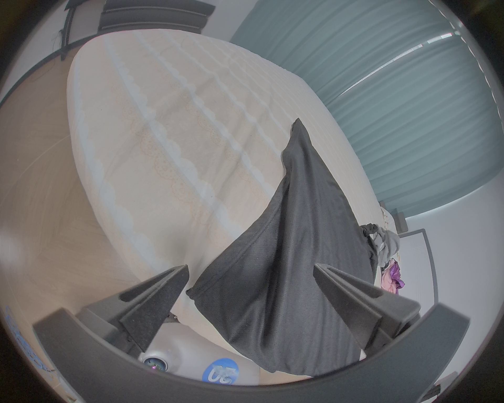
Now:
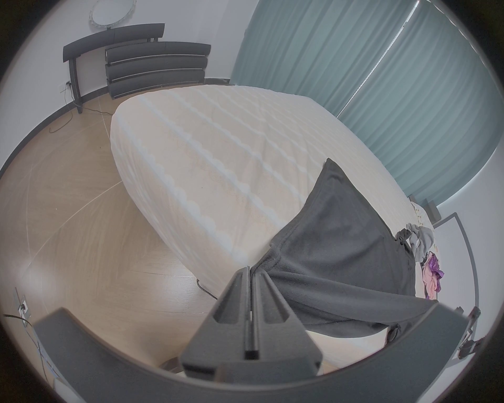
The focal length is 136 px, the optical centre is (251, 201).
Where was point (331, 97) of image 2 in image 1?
[326, 85]
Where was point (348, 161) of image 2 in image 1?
[322, 139]
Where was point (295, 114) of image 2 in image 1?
[274, 78]
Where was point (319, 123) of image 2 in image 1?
[301, 97]
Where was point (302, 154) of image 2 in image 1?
[259, 106]
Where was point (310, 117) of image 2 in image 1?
[292, 88]
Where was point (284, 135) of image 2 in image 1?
[244, 84]
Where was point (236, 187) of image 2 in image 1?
[138, 113]
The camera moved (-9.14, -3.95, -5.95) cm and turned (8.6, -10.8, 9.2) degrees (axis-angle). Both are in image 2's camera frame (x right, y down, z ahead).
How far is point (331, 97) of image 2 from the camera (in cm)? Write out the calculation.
In image 1: (326, 85)
Lens distortion: too large to triangulate
Depth by eye ≈ 112.3 cm
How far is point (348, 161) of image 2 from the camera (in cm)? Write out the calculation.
In image 1: (322, 139)
Lens distortion: too large to triangulate
Depth by eye ≈ 45.1 cm
